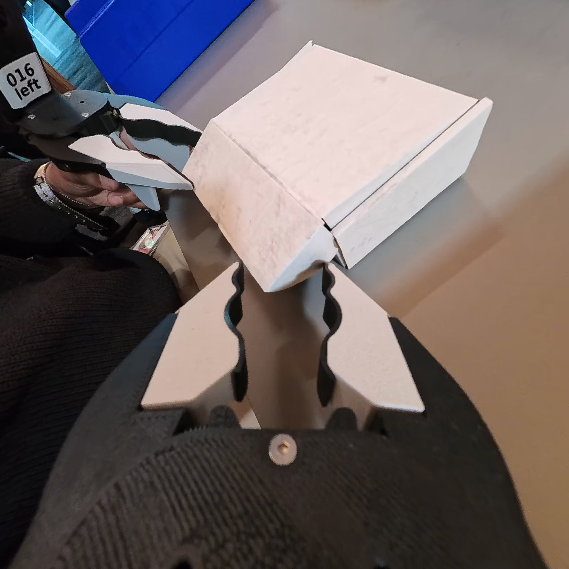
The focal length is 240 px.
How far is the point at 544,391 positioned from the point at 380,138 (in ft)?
0.508

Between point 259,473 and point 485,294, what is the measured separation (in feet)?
0.522

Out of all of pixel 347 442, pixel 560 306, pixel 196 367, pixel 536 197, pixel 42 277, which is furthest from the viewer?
pixel 42 277

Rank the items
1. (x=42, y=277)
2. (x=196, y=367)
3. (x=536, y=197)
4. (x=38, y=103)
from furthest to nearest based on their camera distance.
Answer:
(x=42, y=277)
(x=38, y=103)
(x=536, y=197)
(x=196, y=367)

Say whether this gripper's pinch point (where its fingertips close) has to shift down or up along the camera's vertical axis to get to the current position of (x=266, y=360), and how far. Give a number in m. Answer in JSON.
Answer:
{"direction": "down", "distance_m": 0.072}

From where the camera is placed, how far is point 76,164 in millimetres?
189

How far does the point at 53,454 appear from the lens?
0.595 feet

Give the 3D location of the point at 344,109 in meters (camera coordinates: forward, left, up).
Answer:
(0.148, -0.037, 0.109)

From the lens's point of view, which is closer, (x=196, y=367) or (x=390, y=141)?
(x=196, y=367)

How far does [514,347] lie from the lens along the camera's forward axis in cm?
12.9

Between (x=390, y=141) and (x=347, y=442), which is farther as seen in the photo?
(x=390, y=141)

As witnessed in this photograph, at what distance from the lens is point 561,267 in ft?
0.433

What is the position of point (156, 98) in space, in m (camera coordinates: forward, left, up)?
(0.398, 0.214, 0.310)

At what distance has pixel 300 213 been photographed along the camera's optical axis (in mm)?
129

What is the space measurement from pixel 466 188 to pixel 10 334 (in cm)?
36.3

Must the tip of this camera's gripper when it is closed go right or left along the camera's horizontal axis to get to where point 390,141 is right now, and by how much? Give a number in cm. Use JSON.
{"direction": "right", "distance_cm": 5.7}

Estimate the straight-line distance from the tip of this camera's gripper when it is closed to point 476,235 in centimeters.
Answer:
12.5

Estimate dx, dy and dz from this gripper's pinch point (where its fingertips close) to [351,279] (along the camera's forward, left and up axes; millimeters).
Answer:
(23, -49, -11)

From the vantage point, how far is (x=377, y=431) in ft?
0.208

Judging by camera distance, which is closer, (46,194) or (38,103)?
(38,103)

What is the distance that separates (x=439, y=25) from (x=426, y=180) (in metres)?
0.205

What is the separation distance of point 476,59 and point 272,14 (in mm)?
309

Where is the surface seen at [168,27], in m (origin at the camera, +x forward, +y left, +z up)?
(0.346, 0.168, 0.372)

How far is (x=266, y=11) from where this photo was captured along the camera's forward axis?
35.5cm

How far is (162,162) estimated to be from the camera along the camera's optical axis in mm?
189

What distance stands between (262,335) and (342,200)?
4.56 inches

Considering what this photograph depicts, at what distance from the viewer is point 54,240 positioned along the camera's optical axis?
304 millimetres
